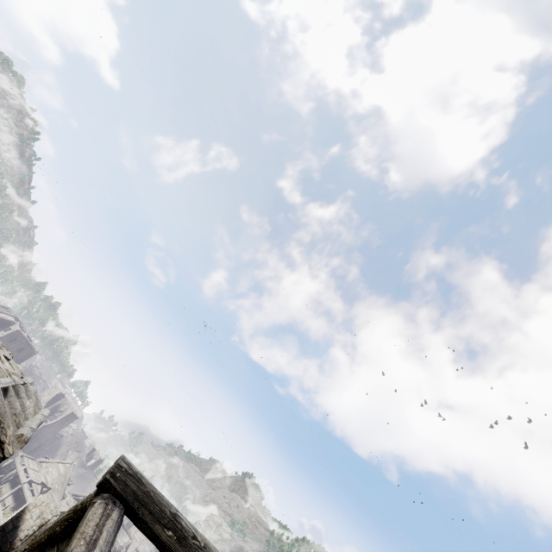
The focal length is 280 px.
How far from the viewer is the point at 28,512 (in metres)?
14.1

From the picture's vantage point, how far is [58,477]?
112ft

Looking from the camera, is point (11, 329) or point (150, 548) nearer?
point (11, 329)

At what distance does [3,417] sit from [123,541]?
67134mm

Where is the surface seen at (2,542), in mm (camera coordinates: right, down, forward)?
(-13131, 12800, 13234)

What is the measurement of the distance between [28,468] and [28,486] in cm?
257

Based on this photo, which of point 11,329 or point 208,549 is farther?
point 11,329

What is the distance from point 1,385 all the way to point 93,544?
10.5 m

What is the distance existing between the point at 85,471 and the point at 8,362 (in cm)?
8928

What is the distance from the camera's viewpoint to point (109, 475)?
3.76 m

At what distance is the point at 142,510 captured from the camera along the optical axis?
3.75 metres

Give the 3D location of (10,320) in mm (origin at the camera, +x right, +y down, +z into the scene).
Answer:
(-43272, 7247, 45031)

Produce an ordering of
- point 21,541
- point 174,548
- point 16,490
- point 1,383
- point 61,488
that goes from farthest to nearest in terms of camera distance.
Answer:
point 61,488, point 16,490, point 21,541, point 1,383, point 174,548

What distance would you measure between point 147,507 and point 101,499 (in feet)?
2.06

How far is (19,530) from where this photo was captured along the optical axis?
44.7 ft

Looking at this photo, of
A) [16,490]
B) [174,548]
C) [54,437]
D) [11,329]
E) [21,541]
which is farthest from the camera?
[54,437]

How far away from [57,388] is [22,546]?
6506 centimetres

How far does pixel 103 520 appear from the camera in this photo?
329 centimetres

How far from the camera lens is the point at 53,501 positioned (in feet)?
50.4

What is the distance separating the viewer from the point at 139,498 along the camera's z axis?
3.78 meters

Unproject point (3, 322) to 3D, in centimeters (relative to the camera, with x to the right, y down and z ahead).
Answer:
(-4568, 772, 4619)

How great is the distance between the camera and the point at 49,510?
564 inches

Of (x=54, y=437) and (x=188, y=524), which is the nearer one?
(x=188, y=524)
